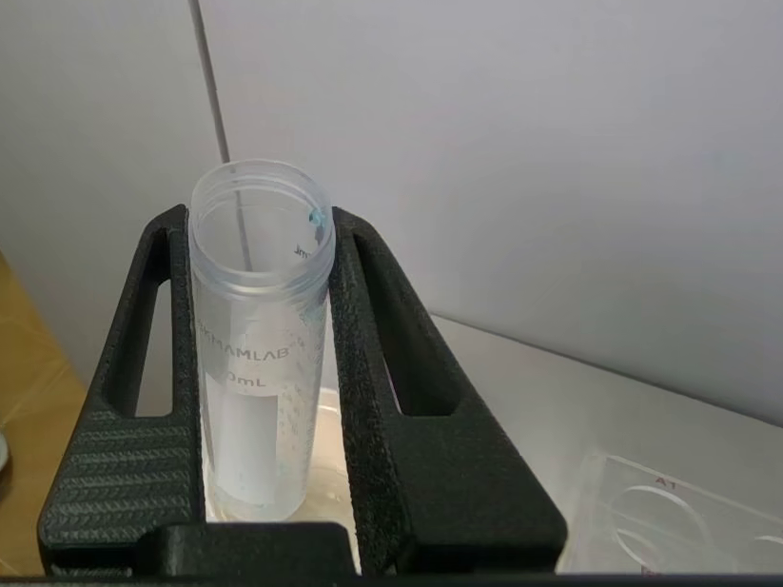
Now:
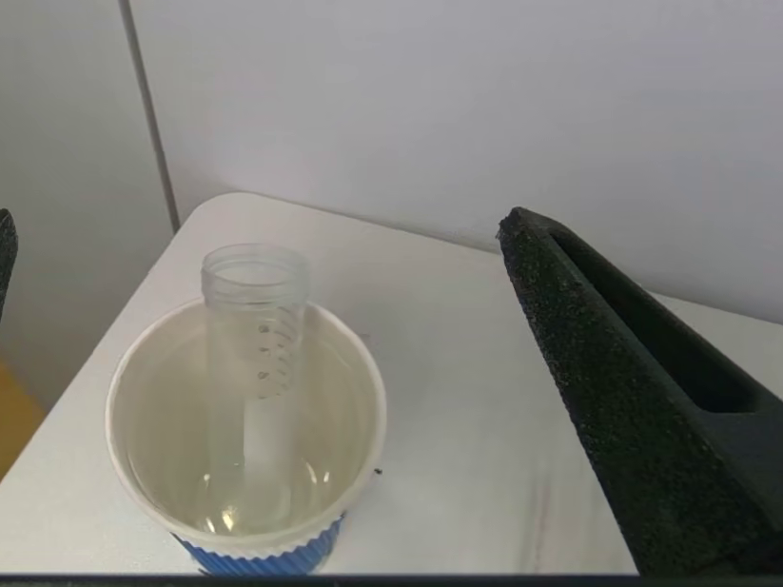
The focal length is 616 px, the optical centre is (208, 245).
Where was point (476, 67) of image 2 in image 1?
[512, 198]
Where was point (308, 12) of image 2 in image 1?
[373, 145]
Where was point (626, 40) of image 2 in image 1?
[636, 192]
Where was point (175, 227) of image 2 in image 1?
hidden
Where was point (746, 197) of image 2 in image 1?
[752, 321]
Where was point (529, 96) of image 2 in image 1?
[558, 224]
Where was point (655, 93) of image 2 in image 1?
[664, 233]
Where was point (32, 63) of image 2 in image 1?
[141, 156]
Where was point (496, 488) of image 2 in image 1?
hidden
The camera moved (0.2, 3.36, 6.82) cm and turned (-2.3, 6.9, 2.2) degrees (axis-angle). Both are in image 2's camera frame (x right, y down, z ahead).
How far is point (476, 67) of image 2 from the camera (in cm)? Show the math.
In image 1: (512, 198)
Lens distortion: small
With the camera's turn undone = (512, 198) rotated by (2.3, -6.9, -2.2) degrees = (423, 166)
Parallax in y = 166 − 67 = 99 px
Pixels from centre = 166 − 245 = -79 px
Depth = (focal length × move down − pixels from centre × move ahead) ÷ parallax = (616 × 3.36 − (-79) × 6.82) ÷ 99 = (2069.76 − (-538.78)) ÷ 99 = 2608.54 ÷ 99 = 26.3 cm
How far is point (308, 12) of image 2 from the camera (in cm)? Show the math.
In image 1: (373, 145)
Lens distortion: small
With the camera's turn undone = (373, 145) rotated by (2.3, -6.9, -2.2) degrees = (292, 117)
Parallax in y = 117 − 12 = 105 px
Pixels from centre = 117 − 245 = -128 px
Depth = (focal length × move down − pixels from centre × move ahead) ÷ parallax = (616 × 3.36 − (-128) × 6.82) ÷ 105 = (2069.76 − (-872.96)) ÷ 105 = 2942.72 ÷ 105 = 28.0 cm
